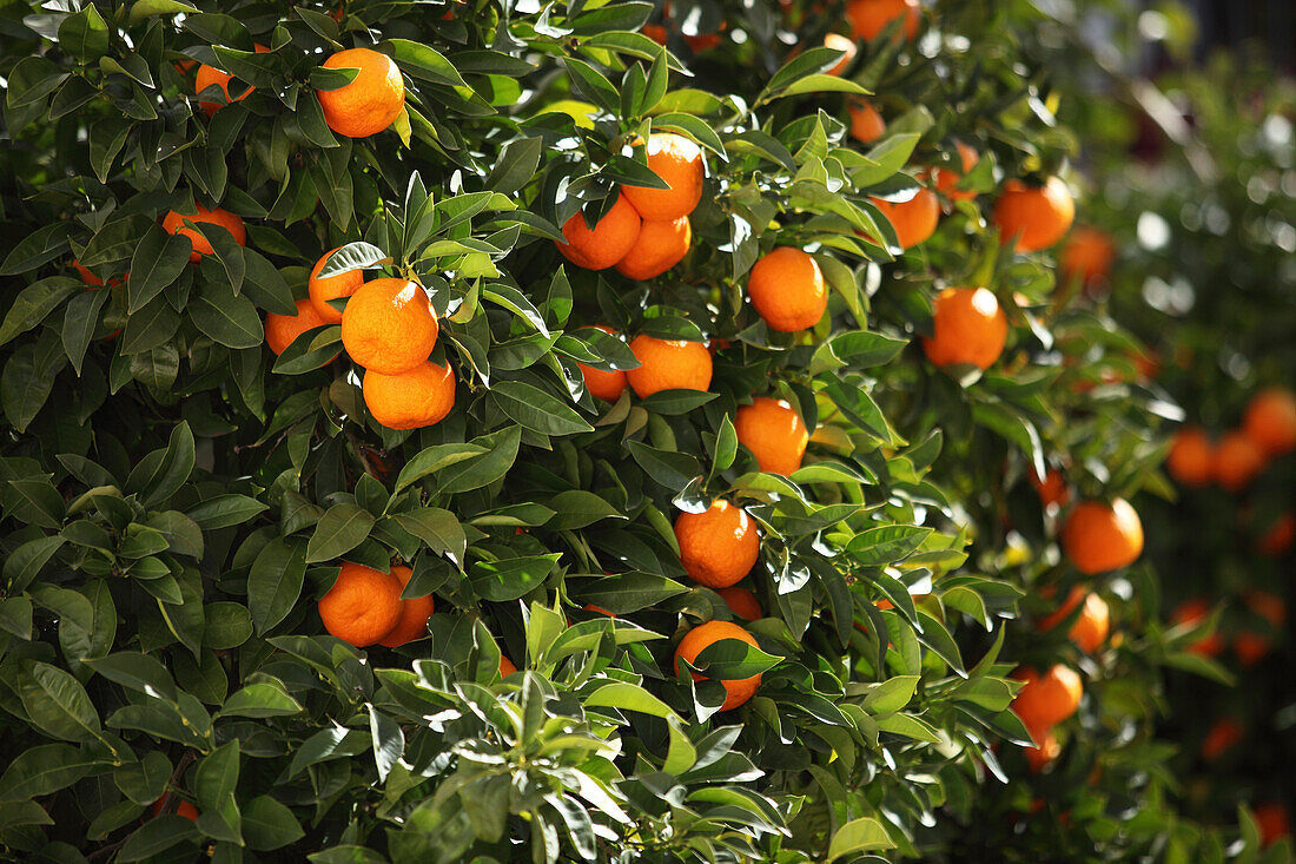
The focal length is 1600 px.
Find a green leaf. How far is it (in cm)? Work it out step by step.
Location: (536, 409)
Edges: (491, 389), (593, 430)
Size in the image = √((593 - 491)² + (430 - 389)²) = 110 px
Actual size ≈ 6.9 cm
Depth = focal length · actual size / size in the image = 1600 · 6.9 / 110 = 100.4 cm
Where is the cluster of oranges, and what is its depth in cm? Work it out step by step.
Location: (643, 216)
Edges: (595, 269), (701, 151)
Size in the image = √((701 - 595)² + (269 - 151)²) = 159 px
Actual size ≈ 10.9 cm
Depth = focal length · actual size / size in the image = 1600 · 10.9 / 159 = 109.7 cm
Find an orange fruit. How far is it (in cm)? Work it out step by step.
Location: (389, 325)
Edges: (371, 371), (409, 281)
Size in the image = √((409 - 371)² + (371 - 281)²) = 98 px
Actual size ≈ 6.0 cm
Depth = focal length · actual size / size in the image = 1600 · 6.0 / 98 = 98.0 cm
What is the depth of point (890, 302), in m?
1.313
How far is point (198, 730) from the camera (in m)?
0.964
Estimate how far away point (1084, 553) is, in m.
1.463
